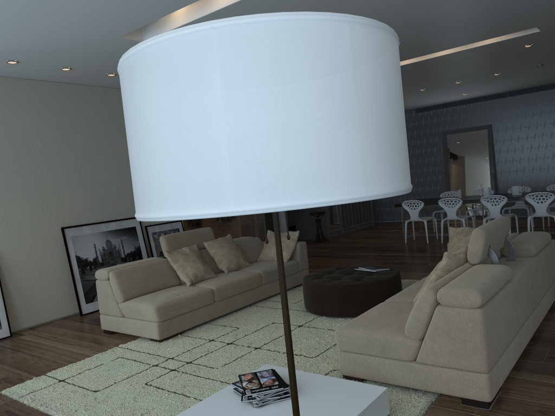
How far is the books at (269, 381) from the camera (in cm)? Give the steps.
Endpoints: (253, 373), (289, 389)
Real size ≈ 23.1 cm
Size in pixels = sqrt((289 - 253)^2 + (389 - 373)^2) = 39 px
Focal length ≈ 480 px
Depth = focal length * real size / size in pixels = 480 * 23.1 / 39 = 284.3 cm
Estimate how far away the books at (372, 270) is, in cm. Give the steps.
Endpoints: (354, 269), (389, 270)
Real size ≈ 38.2 cm
Size in pixels = sqrt((389 - 354)^2 + (270 - 269)^2) = 35 px
Depth = focal length * real size / size in pixels = 480 * 38.2 / 35 = 523.9 cm
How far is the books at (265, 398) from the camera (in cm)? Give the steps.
Endpoints: (234, 390), (290, 391)
Real size ≈ 33.3 cm
Size in pixels = sqrt((290 - 234)^2 + (391 - 390)^2) = 56 px
Depth = focal length * real size / size in pixels = 480 * 33.3 / 56 = 285.4 cm
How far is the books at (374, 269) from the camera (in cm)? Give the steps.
Endpoints: (357, 268), (389, 270)
Real size ≈ 35.1 cm
Size in pixels = sqrt((389 - 357)^2 + (270 - 268)^2) = 32 px
Depth = focal length * real size / size in pixels = 480 * 35.1 / 32 = 526.5 cm
